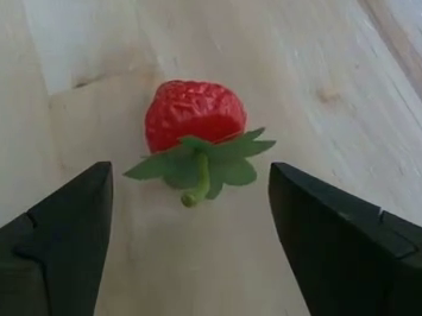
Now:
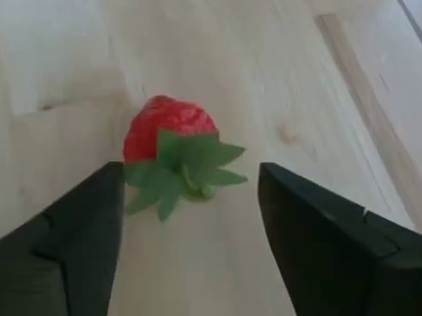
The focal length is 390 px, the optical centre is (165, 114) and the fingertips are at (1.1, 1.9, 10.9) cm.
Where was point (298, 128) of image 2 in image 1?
[337, 87]
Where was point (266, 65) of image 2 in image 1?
[298, 28]
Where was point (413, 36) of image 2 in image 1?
out of view
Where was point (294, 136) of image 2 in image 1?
[332, 94]
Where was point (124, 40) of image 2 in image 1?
[151, 16]
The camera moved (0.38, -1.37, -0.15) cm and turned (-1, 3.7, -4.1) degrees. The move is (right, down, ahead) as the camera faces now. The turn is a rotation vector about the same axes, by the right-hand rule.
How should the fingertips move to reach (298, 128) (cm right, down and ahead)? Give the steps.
Match in image 1: (337, 87)
Lens distortion: small
With the camera's turn undone = (337, 87) rotated by (1, -3.7, 4.1) degrees = (310, 92)
Disparity in y = 92 - 128 = -36 px
Pixels from centre = 92 - 114 = -22 px
Depth = (focal length * move down - pixels from centre * move ahead) / disparity = (390 * (-1.37) - (-22) * (-0.15)) / (-36) = (-534.3 - 3.3) / (-36) = -537.6 / (-36) = 14.9 cm
Right of the camera = (x - centre x) * depth / focal length = (298 - 165) * 14.9 / 390 = 5.1 cm
Down from the camera = (y - centre y) * depth / focal length = (128 - 114) * 14.9 / 390 = 0.5 cm
From the fingertips = (right, down, depth) - fingertips = (5.1, 0.5, 14.9) - (1.1, 1.9, 10.9) = (4.0, -1.4, 4.0) cm
Between the fingers? no
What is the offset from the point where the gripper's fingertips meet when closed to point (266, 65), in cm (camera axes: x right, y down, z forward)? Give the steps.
Match in image 1: (298, 28)
Lens distortion: small
With the camera's turn undone = (298, 28) rotated by (1, -3.7, 4.1) degrees = (277, 31)
Disparity in y = 31 - 65 = -34 px
Pixels from centre = 31 - 114 = -83 px
Depth = (focal length * move down - pixels from centre * move ahead) / disparity = (390 * (-1.37) - (-83) * (-0.15)) / (-34) = (-534.3 - 12.45) / (-34) = -546.75 / (-34) = 16.1 cm
Right of the camera = (x - centre x) * depth / focal length = (266 - 165) * 16.1 / 390 = 4.2 cm
Down from the camera = (y - centre y) * depth / focal length = (65 - 114) * 16.1 / 390 = -2.0 cm
From the fingertips = (right, down, depth) - fingertips = (4.2, -2.0, 16.1) - (1.1, 1.9, 10.9) = (3.1, -3.9, 5.2) cm
Between the fingers? no
